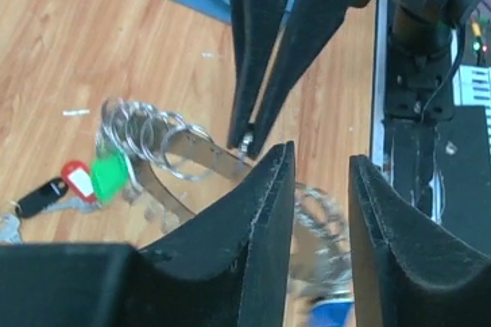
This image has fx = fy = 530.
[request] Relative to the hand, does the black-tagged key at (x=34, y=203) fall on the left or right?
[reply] left
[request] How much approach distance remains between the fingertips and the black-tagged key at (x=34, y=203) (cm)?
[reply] 13.9
